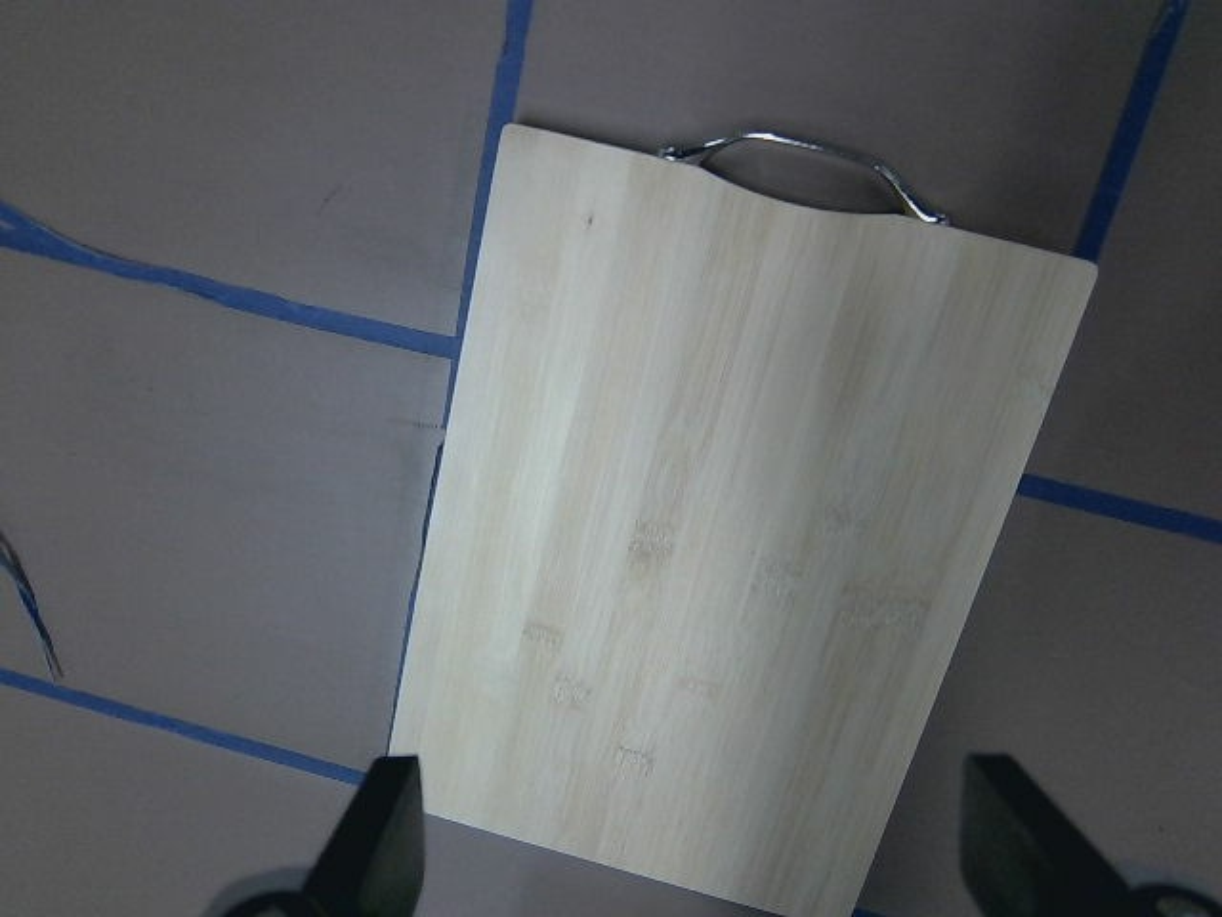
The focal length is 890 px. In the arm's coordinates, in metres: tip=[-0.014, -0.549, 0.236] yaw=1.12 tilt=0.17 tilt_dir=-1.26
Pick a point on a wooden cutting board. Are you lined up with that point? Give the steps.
Wooden cutting board: pixel (745, 425)
Where the gripper would land: (714, 472)
Error right in the picture ≈ 0.013 m
Error up in the picture ≈ 0.021 m
Picture right, in the arm's axes = (cos(yaw), sin(yaw)) = (cos(1.12), sin(1.12)) = (0.436, 0.900)
Picture up, in the arm's axes = (-sin(yaw), cos(yaw)) = (-0.900, 0.436)
Move = error right * picture right + error up * picture up = 0.013 * (0.436, 0.900) + 0.021 * (-0.900, 0.436) = (-0.013, 0.021) m
Goal = tip + move = (-0.014, -0.549) + (-0.013, 0.021) = (-0.027, -0.528) m
Length of the move = sqrt((-0.013)^2 + 0.021^2) = 0.025 m
Lined up (within 0.02 m)? 0.025 >= 0.02, so no
